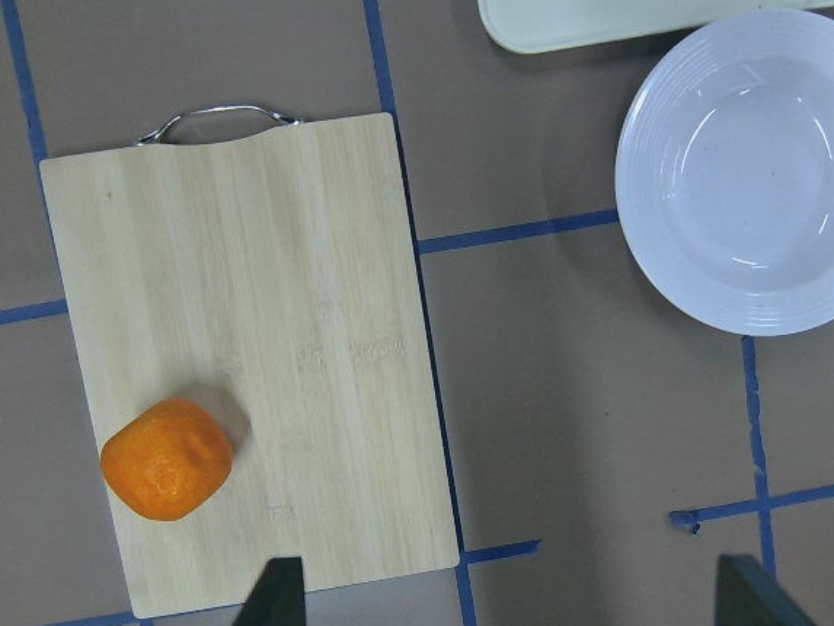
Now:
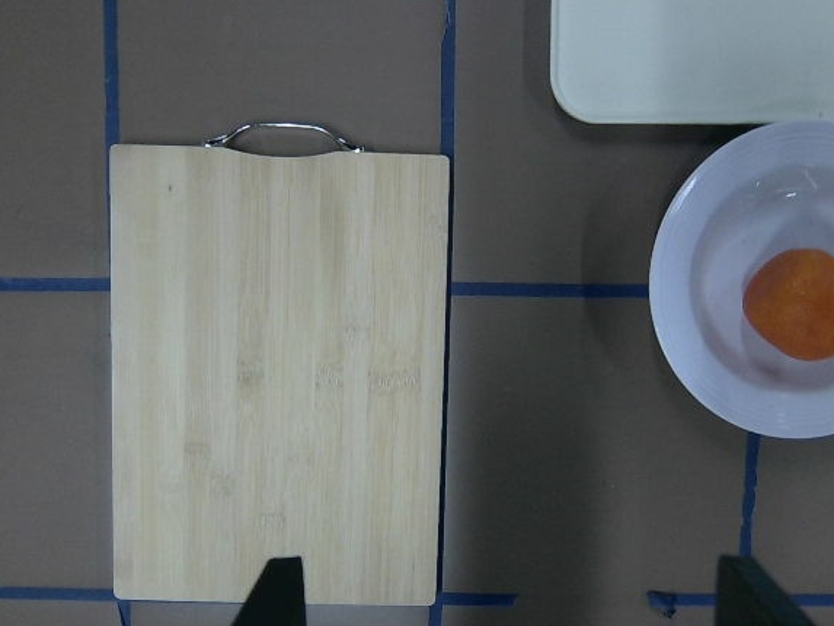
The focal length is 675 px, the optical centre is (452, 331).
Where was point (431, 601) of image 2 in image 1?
[456, 563]
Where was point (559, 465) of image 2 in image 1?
[558, 405]
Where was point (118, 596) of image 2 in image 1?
[139, 616]
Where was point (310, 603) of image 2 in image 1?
[333, 587]
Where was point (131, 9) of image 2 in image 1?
[34, 15]
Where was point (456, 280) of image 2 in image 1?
[421, 238]
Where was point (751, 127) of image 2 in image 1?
[692, 30]
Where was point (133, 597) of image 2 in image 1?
[154, 615]
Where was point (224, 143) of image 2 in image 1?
[157, 139]
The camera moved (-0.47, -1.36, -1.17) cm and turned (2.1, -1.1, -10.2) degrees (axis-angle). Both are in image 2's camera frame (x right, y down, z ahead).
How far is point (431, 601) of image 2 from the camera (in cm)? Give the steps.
Match in image 1: (456, 563)
Lens distortion: small
Corrected for the turn = (456, 563) rotated by (-2.1, 1.1, 10.2) degrees = (425, 589)
Shift in y = 589 − 601 = -12 px
Pixels from centre = 589 − 331 = 258 px
Depth = (focal length × move down − pixels from centre × move ahead) / shift = (675 × (-1.36) − 258 × (-1.17)) / (-12) = (-918 − (-301.86)) / (-12) = -616.14 / (-12) = 51.3 cm
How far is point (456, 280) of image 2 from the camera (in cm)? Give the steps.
Match in image 1: (421, 238)
Lens distortion: small
Corrected for the turn = (421, 238) rotated by (-2.1, 1.1, 10.2) degrees = (449, 260)
Shift in y = 260 − 280 = -20 px
Pixels from centre = 260 − 331 = -71 px
Depth = (focal length × move down − pixels from centre × move ahead) / shift = (675 × (-1.36) − (-71) × (-1.17)) / (-20) = (-918 − 83.07) / (-20) = -1001.07 / (-20) = 50.1 cm
